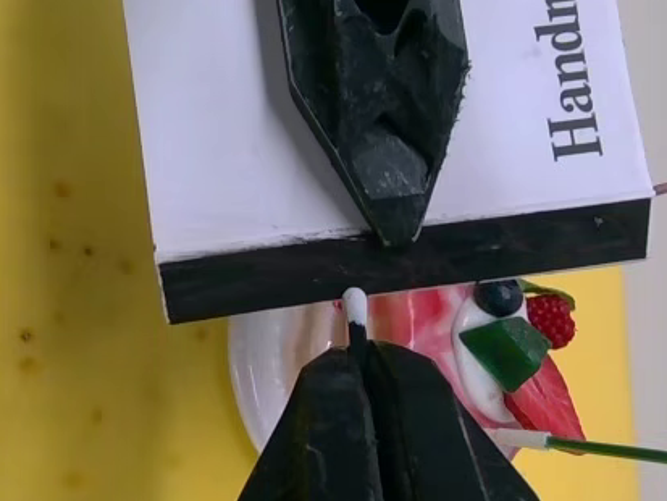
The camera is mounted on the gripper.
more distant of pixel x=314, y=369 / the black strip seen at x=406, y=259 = the black strip seen at x=406, y=259
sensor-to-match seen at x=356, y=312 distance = 0.109 metres
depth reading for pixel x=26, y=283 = 0.175 metres
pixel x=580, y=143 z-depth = 0.123 metres
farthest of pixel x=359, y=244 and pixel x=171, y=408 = pixel x=171, y=408
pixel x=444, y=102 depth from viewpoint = 0.114 metres
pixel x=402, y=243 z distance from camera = 0.118 metres
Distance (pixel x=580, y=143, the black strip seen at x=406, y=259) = 0.040 metres
